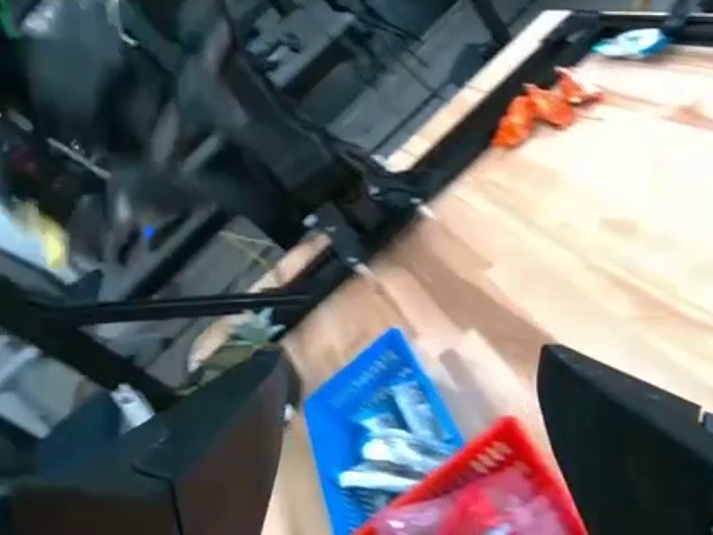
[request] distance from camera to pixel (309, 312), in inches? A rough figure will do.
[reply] 28 in
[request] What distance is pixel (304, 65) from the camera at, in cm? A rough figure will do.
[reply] 101 cm
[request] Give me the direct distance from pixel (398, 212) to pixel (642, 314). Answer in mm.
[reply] 344 mm
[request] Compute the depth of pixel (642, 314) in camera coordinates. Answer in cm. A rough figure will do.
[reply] 40 cm
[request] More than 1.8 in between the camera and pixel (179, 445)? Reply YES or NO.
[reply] YES
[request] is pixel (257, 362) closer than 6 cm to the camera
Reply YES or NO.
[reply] NO
